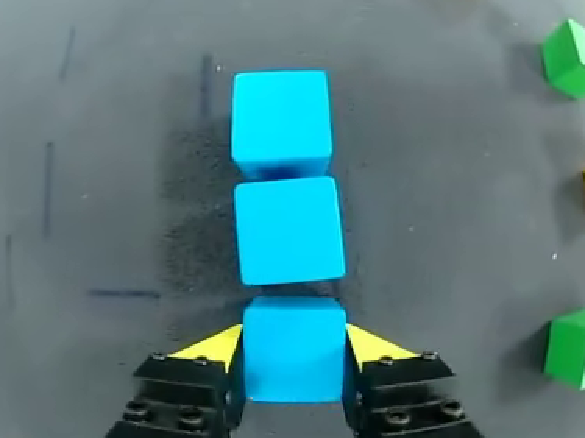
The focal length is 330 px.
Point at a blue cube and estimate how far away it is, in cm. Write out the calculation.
Location: (283, 131)
Endpoints: (233, 124), (329, 124)
Size in pixels = 329 - 233 = 96 px
Physical size ≈ 2.9 cm
Depth = focal length · physical size / size in pixels = 330 · 2.9 / 96 = 10.0 cm
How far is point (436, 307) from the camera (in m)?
0.118
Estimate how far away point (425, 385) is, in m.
0.069
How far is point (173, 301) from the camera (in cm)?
11.9
